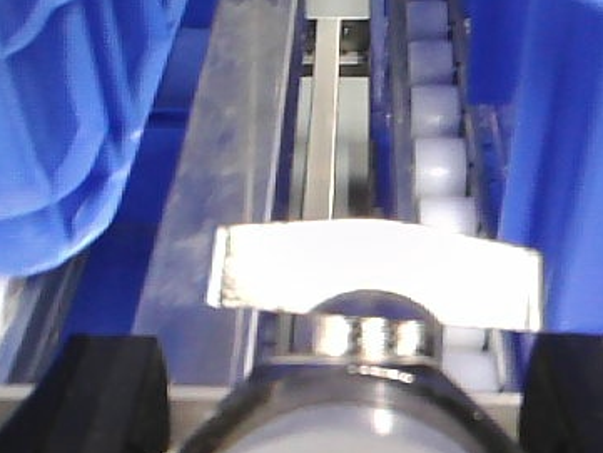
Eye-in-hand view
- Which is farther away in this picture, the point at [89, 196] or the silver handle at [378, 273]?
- The point at [89, 196].
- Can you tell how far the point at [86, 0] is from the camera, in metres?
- 0.284 m.
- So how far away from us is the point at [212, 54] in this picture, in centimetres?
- 36.7 cm.
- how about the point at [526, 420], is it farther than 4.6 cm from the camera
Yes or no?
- Yes.
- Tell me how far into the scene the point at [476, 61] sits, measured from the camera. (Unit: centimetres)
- 31.4 cm.
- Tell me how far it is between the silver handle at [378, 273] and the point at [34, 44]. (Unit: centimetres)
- 18.7 cm.
